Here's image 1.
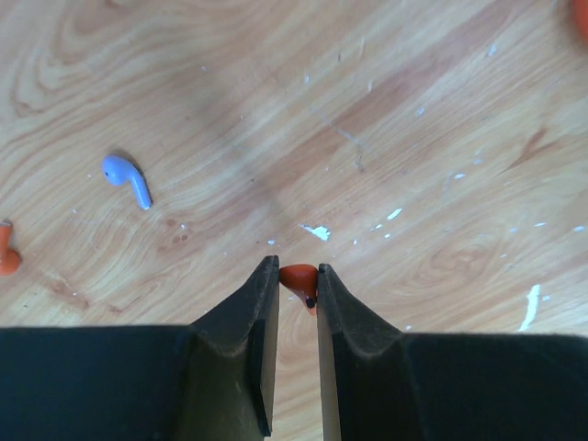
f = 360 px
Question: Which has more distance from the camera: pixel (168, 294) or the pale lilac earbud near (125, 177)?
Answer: Pixel (168, 294).

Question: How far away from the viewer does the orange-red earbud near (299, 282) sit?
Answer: Approximately 0.128m.

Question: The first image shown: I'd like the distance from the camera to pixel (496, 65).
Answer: Approximately 0.163m.

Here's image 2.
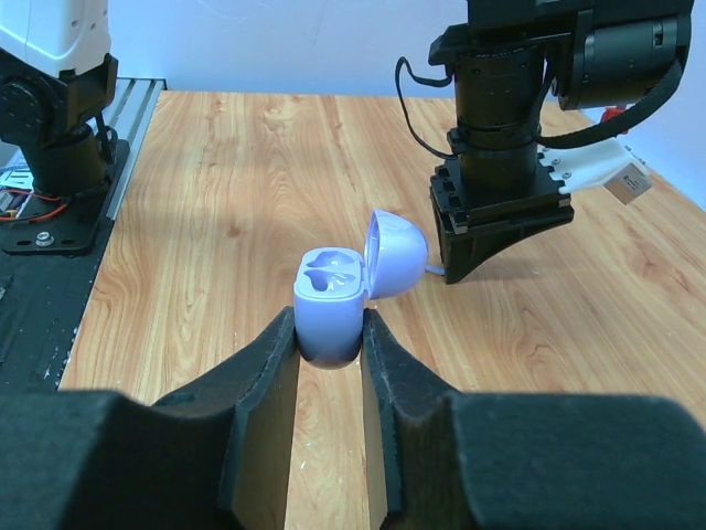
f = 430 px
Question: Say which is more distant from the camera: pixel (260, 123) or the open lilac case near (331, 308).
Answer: Pixel (260, 123).

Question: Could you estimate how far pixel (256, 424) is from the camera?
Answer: Approximately 0.075m.

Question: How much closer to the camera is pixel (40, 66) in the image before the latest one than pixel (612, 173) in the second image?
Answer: 0.142m.

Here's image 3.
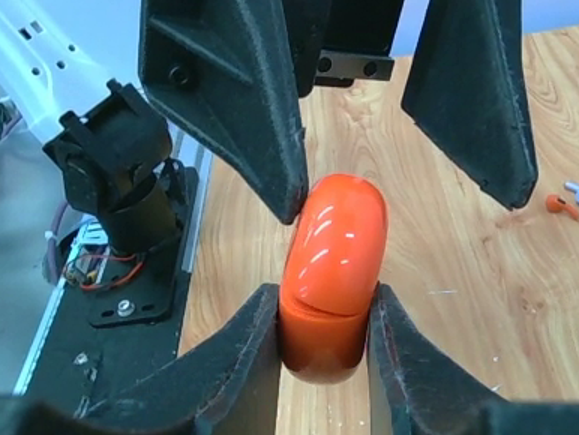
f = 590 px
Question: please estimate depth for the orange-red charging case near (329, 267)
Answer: Approximately 0.120m.

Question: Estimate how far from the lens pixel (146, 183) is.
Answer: Approximately 0.507m.

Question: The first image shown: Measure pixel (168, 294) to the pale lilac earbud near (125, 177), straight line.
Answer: Approximately 0.079m.

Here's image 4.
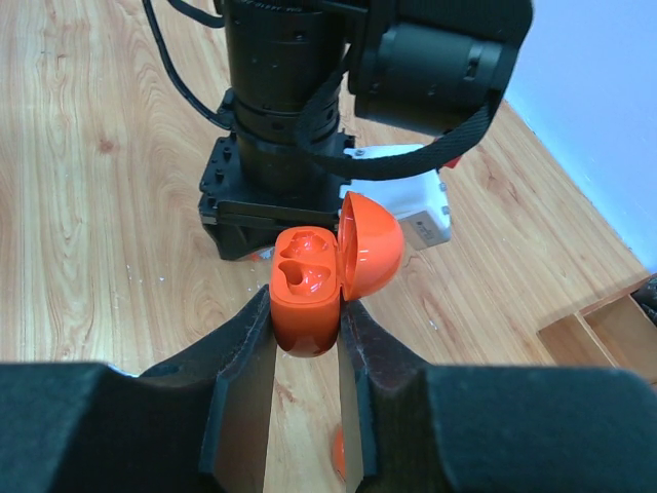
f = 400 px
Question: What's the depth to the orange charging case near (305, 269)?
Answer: Approximately 0.122m.

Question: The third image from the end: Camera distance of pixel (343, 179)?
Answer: Approximately 0.520m.

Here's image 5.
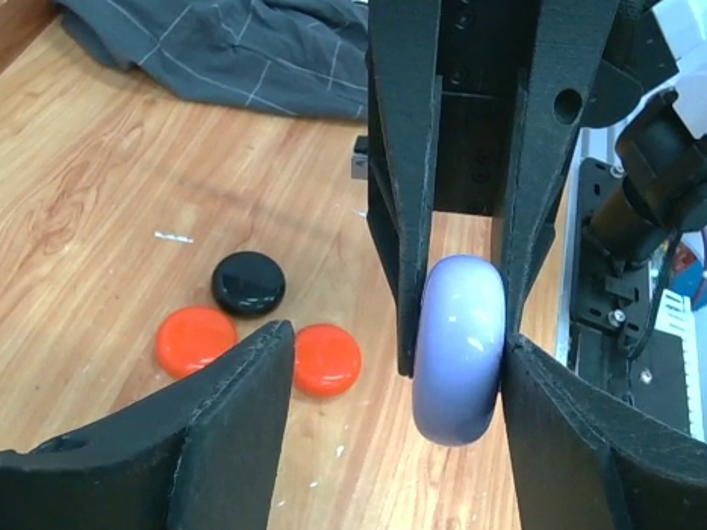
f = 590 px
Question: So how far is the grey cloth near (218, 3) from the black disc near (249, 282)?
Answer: Approximately 0.248m.

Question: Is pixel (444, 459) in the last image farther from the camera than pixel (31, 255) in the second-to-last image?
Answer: Yep.

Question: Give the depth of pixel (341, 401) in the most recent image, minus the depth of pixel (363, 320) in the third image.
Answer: 0.261m.

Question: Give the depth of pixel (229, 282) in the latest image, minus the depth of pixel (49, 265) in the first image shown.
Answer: 0.173m.

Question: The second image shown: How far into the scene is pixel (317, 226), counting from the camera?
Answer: Approximately 0.448m.

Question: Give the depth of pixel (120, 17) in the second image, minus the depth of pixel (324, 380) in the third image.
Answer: 0.484m.

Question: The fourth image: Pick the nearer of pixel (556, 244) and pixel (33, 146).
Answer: Pixel (33, 146).

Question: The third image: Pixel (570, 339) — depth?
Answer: Approximately 0.388m.

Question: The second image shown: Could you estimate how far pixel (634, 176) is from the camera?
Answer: Approximately 0.319m.

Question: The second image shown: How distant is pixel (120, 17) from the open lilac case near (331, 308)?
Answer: Approximately 0.697m.

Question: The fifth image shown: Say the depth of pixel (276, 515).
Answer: Approximately 0.339m.

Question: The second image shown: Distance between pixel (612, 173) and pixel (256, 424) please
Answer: Approximately 0.334m.

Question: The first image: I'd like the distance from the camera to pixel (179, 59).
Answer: Approximately 0.169m.

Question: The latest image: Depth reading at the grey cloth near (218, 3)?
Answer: Approximately 0.492m.

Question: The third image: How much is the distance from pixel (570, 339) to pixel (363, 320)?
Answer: Approximately 0.326m.

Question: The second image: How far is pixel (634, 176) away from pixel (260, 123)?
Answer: Approximately 0.463m.

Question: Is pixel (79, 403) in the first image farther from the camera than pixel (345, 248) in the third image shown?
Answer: Nope.

